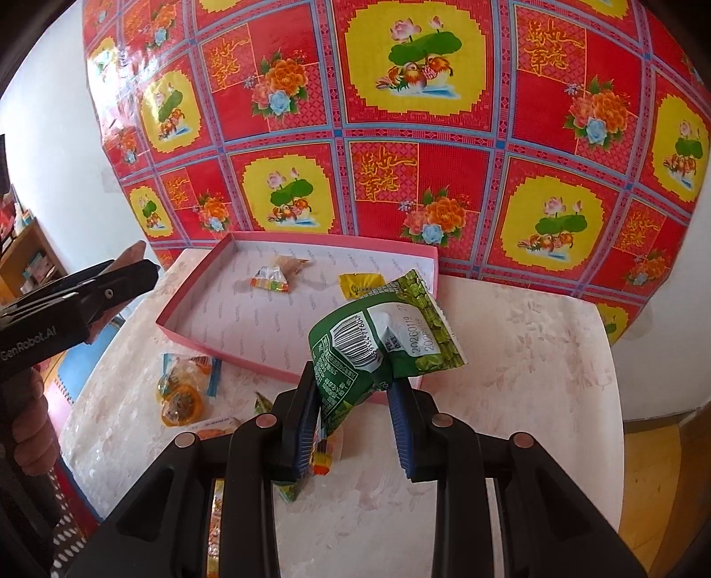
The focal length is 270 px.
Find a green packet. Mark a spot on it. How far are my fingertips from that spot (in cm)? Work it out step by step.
Where the fingertips would meet: pixel (358, 373), depth ≈ 12.9 cm
Green packet: pixel (391, 334), depth ≈ 9.4 cm
Forward = object depth - fingertip depth = 9.4 - 12.9 = -3.5 cm
Right of the fingertips ≈ 1.1 cm
Down from the fingertips ≈ -2.4 cm
Distance = √(forward² + right² + down²) = √((-3.5)² + 1.1² + (-2.4)²) = 4.4 cm
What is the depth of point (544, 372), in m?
0.197
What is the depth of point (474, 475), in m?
0.053
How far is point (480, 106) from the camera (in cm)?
16.5
